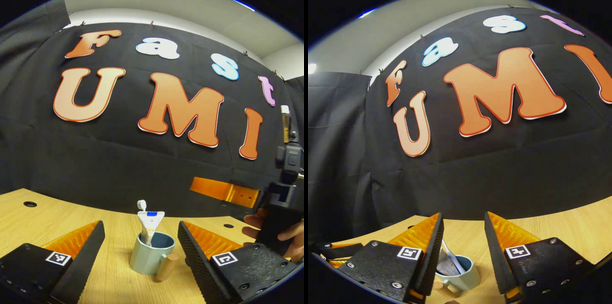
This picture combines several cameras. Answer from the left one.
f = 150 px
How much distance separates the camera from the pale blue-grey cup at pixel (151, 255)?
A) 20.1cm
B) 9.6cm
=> A
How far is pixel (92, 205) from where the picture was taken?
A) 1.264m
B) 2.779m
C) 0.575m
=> C
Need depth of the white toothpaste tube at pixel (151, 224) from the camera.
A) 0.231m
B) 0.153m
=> A
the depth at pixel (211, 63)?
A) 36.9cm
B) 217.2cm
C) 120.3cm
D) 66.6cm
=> D
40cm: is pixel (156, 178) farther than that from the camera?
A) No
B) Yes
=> B
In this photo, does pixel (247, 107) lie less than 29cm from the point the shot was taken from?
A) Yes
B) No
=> B
